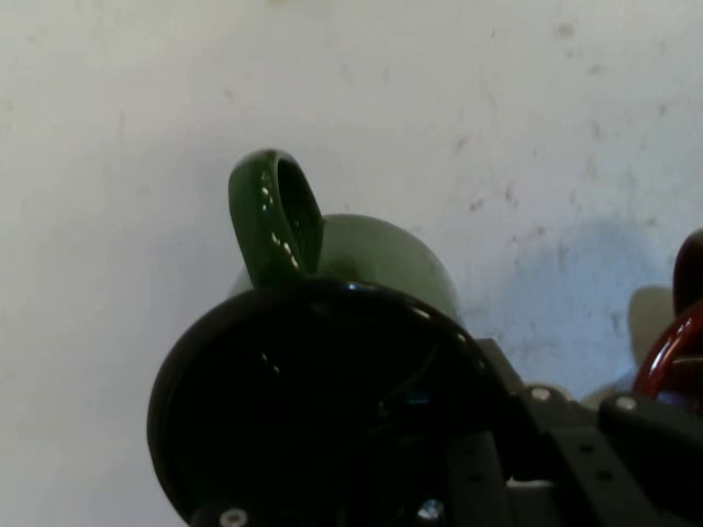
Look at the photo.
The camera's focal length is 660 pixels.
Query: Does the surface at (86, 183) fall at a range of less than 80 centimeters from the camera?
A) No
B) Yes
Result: B
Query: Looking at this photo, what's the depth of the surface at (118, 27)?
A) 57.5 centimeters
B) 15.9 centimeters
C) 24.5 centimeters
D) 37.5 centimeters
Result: D
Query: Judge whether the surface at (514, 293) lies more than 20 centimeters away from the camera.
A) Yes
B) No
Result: A
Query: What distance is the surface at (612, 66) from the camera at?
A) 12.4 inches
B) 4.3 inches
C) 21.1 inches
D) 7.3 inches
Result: A
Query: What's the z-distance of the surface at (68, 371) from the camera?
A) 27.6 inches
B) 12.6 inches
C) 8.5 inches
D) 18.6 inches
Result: B
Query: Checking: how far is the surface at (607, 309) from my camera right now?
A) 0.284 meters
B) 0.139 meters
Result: A
